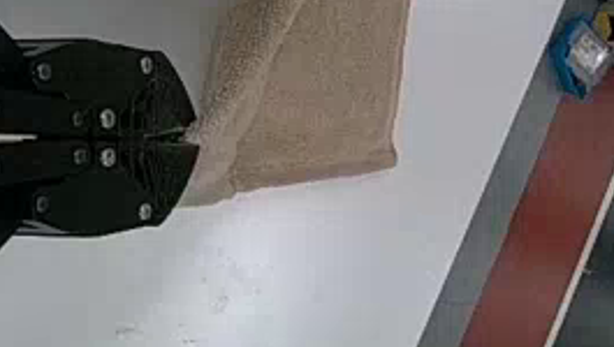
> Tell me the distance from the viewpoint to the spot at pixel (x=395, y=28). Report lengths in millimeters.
approximately 398 mm
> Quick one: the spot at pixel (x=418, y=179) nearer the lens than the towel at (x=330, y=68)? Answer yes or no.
no
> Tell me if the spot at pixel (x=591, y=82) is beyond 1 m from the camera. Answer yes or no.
yes
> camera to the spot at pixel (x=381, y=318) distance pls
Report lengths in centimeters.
approximately 49.4 cm
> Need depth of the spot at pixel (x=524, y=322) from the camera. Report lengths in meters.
approximately 2.429 m
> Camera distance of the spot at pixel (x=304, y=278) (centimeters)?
approximately 43.0 cm
